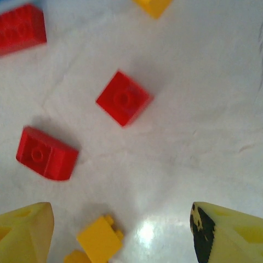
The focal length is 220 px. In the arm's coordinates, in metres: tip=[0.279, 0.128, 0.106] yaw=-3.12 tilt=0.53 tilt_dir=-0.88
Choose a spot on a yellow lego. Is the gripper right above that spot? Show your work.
Yellow lego: at (100, 238)
Spot straight below the gripper: (159, 167)
Offset right in the image ~ -0.047 m
Offset up in the image ~ -0.061 m
Image right, in the arm's axes = (cos(yaw), sin(yaw)) = (cos(-3.12), sin(-3.12)) = (-1.000, -0.022)
Image up, in the arm's axes = (-sin(yaw), cos(yaw)) = (0.022, -1.000)
Move = offset right * image right + offset up * image up = -0.047 * (-1.000, -0.022) + (-0.061) * (0.022, -1.000) = (0.046, 0.062) m
New position = tip + move = (0.279, 0.128) + (0.046, 0.062) = (0.325, 0.190) m
Length of the move = sqrt(0.046**2 + 0.062**2) = 0.077 m
Lined up (within 0.02 m)? 0.077 >= 0.02, so no
